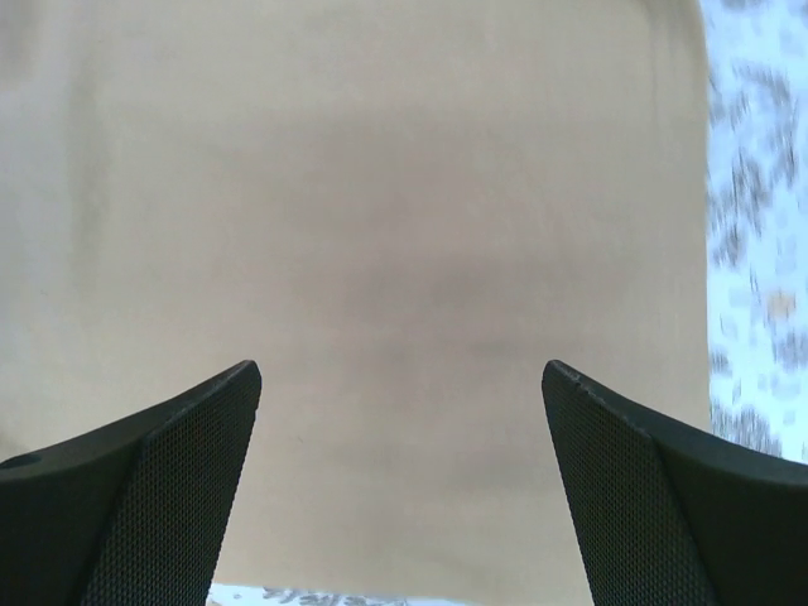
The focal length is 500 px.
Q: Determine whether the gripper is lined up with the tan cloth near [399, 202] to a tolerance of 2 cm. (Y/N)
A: N.
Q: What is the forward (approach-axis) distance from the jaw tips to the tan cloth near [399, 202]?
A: ~12.2 cm.
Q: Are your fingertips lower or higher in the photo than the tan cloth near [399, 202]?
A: Lower.
